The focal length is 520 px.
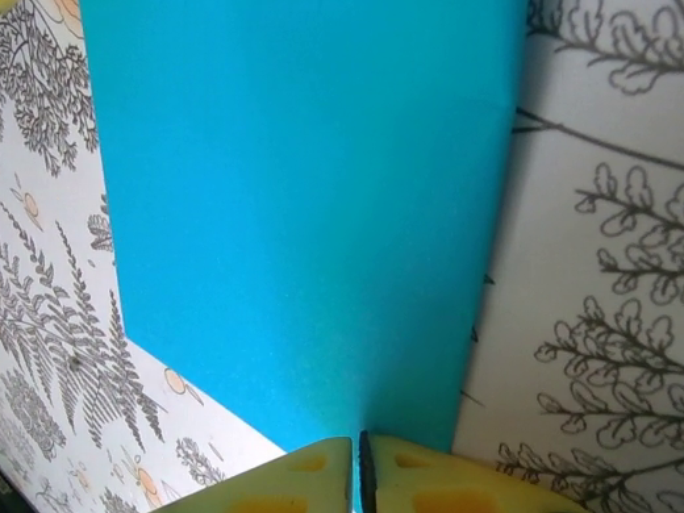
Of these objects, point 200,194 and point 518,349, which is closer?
point 518,349

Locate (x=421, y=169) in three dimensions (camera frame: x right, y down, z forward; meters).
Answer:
(0.010, -0.011, 0.065)

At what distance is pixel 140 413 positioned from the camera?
0.160 m

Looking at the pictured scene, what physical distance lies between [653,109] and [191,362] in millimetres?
108

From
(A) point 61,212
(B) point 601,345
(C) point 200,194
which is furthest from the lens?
(A) point 61,212

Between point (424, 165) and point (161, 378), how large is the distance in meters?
0.107

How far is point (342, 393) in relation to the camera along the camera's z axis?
0.091m

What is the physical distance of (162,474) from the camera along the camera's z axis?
0.547 feet

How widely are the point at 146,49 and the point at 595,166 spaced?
0.255ft

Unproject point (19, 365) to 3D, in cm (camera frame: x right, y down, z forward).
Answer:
(-14.9, 5.0, 23.8)

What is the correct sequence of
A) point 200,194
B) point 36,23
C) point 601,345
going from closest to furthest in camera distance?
1. point 601,345
2. point 200,194
3. point 36,23

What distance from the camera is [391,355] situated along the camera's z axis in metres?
0.080

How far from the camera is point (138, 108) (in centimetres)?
10.0

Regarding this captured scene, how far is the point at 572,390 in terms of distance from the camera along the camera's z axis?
0.063 m

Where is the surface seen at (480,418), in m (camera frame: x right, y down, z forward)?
(0.020, 0.024, 0.074)

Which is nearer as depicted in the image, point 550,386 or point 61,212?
point 550,386

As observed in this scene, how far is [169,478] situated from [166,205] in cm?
10.3

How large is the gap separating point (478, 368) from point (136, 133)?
7.9 centimetres

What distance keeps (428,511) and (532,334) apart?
28 mm

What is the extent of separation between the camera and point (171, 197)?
103mm

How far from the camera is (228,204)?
0.304 feet

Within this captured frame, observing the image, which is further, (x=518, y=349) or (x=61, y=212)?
(x=61, y=212)

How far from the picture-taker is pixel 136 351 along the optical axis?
5.74 inches
